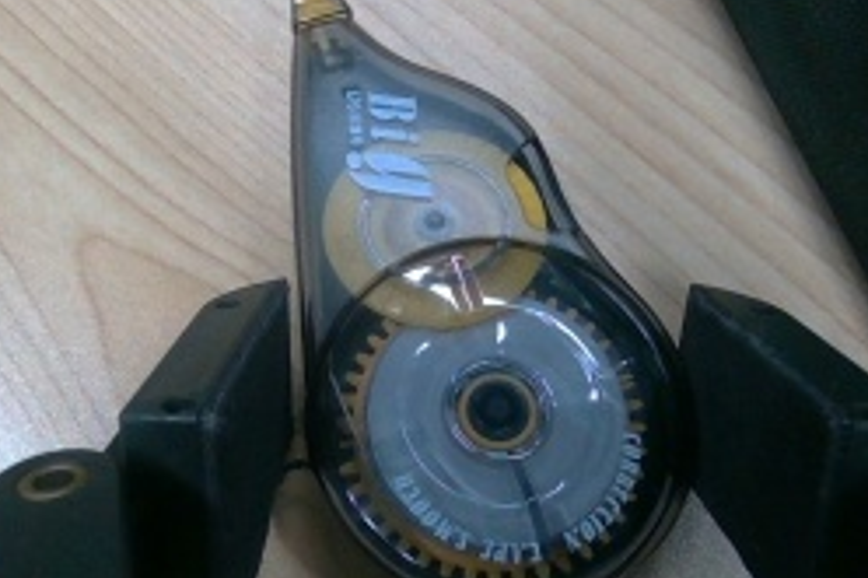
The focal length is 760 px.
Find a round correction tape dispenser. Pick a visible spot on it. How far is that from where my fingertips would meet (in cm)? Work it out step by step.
Where the fingertips would meet: pixel (468, 351), depth ~ 11.2 cm
Round correction tape dispenser: pixel (498, 408), depth ~ 8.1 cm
Forward = object depth - fingertip depth = 8.1 - 11.2 = -3.1 cm
Right of the fingertips ~ 0.1 cm
Down from the fingertips ~ 0.4 cm
Distance = sqrt(forward**2 + right**2 + down**2) = sqrt((-3.1)**2 + 0.1**2 + 0.4**2) = 3.1 cm
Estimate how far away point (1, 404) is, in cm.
10.8
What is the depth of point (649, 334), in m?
0.084
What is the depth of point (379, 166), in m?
0.097
